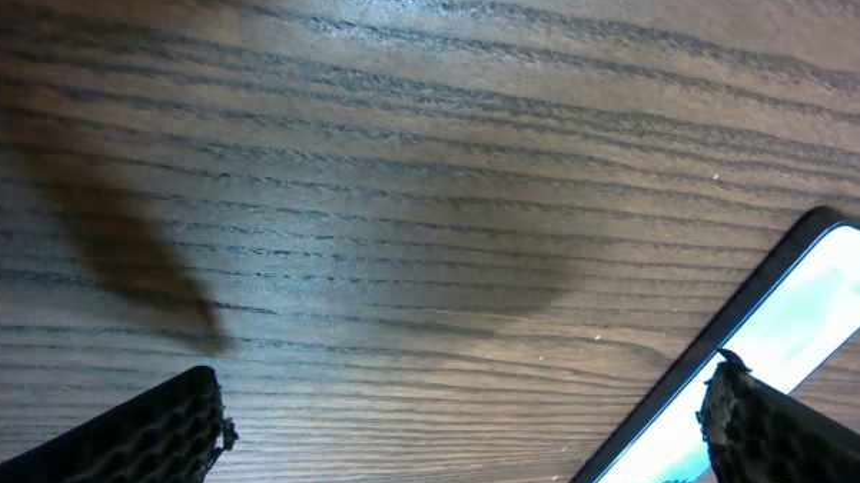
Aligning the TCP with the phone requires a shift to the right.
Projected onto the approach axis, the distance from the fingertips to the phone comes to sixty-two millimetres.
